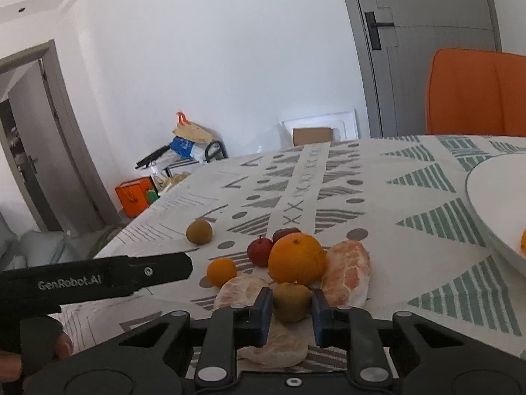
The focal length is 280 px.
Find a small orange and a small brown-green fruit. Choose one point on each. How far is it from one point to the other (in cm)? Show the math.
Small orange: at (221, 271), depth ≈ 20.8 cm
Small brown-green fruit: at (292, 301), depth ≈ 12.8 cm
Gap in the image plane ≈ 5.5 cm
Depth gap = 20.8 − 12.8 = 8.0 cm
Total distance = √(gap in the image plane² + depth gap²) = √(5.5² + 8.0²) = 9.7 cm
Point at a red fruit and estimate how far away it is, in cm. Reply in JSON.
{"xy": [260, 251], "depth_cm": 21.7}
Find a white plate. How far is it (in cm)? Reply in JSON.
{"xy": [508, 191], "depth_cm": 19.4}
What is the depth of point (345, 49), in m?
1.28
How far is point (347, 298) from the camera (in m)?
0.16
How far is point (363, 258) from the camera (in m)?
0.18
